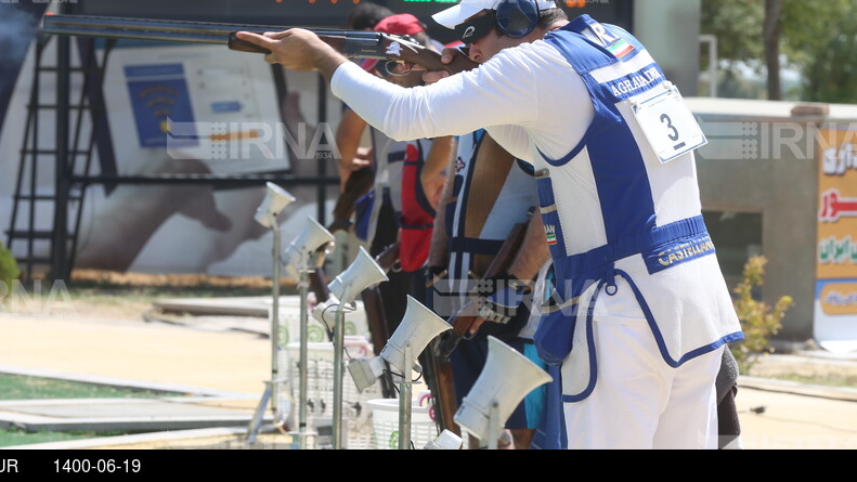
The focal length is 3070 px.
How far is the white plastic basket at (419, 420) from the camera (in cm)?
1191.0
